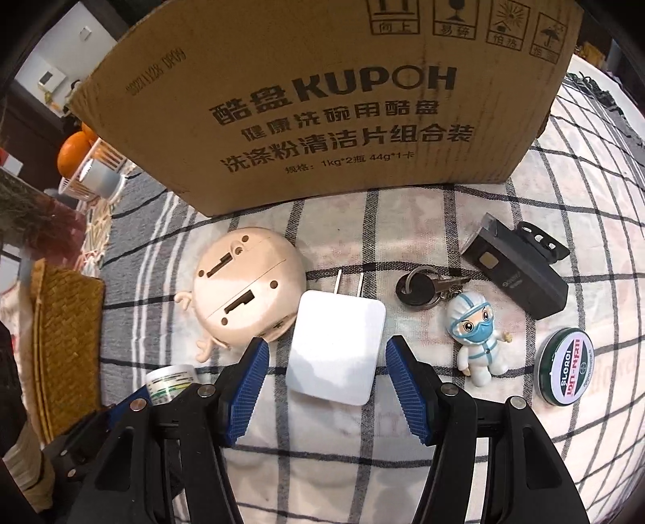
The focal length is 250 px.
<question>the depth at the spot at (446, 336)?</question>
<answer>About 0.127 meters.</answer>
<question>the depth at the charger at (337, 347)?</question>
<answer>About 0.118 meters.</answer>
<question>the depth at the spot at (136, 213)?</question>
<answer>About 0.223 meters.</answer>
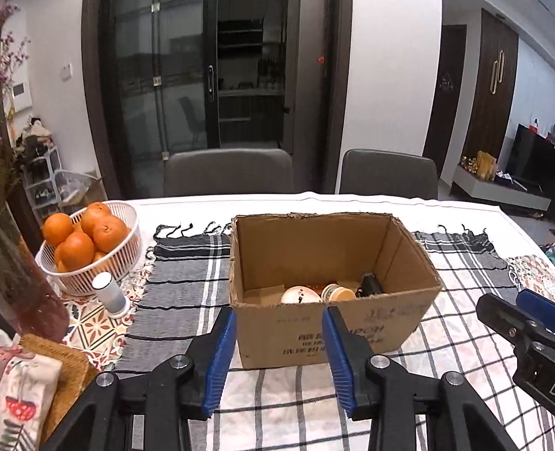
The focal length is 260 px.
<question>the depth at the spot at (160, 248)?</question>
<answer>About 0.508 meters.</answer>
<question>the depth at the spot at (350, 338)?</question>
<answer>About 0.088 meters.</answer>
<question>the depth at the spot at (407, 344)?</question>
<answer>About 0.335 meters.</answer>
